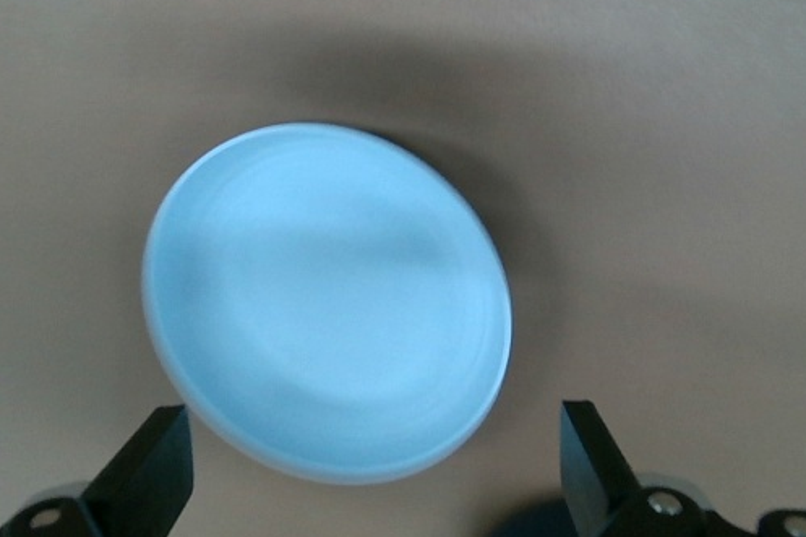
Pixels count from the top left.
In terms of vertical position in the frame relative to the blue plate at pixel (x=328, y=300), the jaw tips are further down.
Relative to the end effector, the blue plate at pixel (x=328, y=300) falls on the left.
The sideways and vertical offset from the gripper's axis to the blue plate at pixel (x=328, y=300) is 0.038 m to the left and 0.028 m down.
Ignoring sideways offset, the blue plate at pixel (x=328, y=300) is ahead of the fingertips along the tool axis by 0.191 m.
